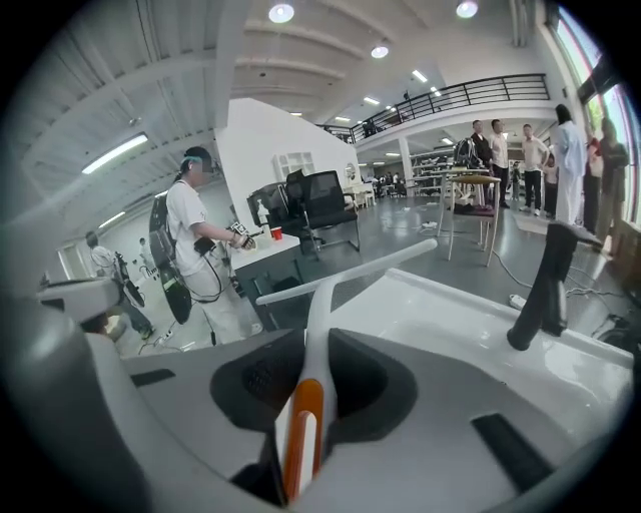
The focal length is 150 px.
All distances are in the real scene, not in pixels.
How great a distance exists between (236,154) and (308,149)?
6.222ft

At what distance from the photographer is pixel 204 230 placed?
0.759m

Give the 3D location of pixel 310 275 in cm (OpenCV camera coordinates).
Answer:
(-9.5, 21.2, 151.2)

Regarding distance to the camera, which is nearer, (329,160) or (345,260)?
(345,260)

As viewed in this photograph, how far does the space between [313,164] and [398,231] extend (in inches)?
113.41

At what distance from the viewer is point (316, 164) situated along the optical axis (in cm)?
367.1

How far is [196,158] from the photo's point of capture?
27.90 inches

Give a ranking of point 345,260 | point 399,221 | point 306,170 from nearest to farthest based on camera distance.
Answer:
point 345,260 < point 399,221 < point 306,170

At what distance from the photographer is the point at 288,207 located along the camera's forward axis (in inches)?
92.81

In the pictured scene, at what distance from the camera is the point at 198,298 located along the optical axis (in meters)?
0.833

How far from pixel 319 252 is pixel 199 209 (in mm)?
1438

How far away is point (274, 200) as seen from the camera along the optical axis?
2275 millimetres

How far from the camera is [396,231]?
203.0 centimetres

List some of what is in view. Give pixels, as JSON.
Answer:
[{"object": "blade", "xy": [351, 273]}, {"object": "orange grip", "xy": [299, 423]}, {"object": "faucet", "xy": [546, 285]}]

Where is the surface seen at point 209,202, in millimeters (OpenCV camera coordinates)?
(-3799, -1759, 4397)

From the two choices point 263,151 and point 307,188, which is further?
point 263,151

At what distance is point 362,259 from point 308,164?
10.336ft

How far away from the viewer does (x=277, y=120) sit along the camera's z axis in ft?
9.608
